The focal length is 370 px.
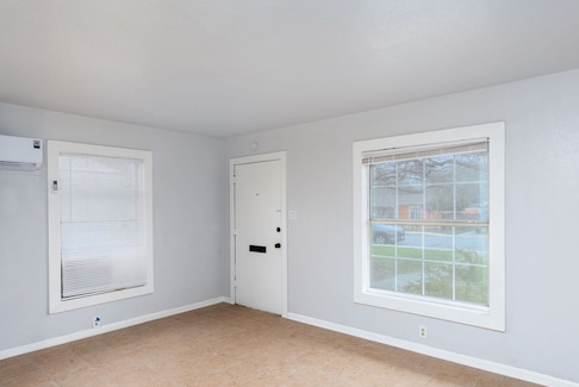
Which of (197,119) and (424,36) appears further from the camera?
(197,119)

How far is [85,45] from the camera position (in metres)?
2.36

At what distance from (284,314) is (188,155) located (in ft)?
8.25

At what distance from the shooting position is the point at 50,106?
12.2 ft

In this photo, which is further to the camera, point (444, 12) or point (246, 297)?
point (246, 297)

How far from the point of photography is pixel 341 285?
4098mm

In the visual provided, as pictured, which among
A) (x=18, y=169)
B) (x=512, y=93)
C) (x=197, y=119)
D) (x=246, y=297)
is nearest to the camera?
(x=512, y=93)

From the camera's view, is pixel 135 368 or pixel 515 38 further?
pixel 135 368

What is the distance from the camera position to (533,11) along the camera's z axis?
1.94 metres

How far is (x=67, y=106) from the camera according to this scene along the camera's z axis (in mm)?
3742

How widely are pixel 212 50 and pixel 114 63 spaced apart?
75 centimetres

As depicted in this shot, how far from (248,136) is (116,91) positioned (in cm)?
214

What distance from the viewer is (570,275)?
2.71 metres

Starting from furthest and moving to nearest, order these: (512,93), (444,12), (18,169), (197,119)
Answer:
(197,119) > (18,169) > (512,93) > (444,12)

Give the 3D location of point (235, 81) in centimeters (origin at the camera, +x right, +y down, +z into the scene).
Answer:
(-44, -90, 303)

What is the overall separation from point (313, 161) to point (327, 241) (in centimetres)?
96

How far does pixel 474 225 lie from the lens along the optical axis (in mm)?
3187

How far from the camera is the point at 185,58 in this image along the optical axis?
8.42ft

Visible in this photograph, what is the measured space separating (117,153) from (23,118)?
3.08 feet

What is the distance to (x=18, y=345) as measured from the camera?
356 cm

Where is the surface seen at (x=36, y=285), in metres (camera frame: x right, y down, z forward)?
(-2.56, 0.94, 3.73)

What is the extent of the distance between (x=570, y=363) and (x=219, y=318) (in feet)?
11.9

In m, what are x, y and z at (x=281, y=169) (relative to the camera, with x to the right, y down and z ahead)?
(-0.10, -0.30, 4.74)
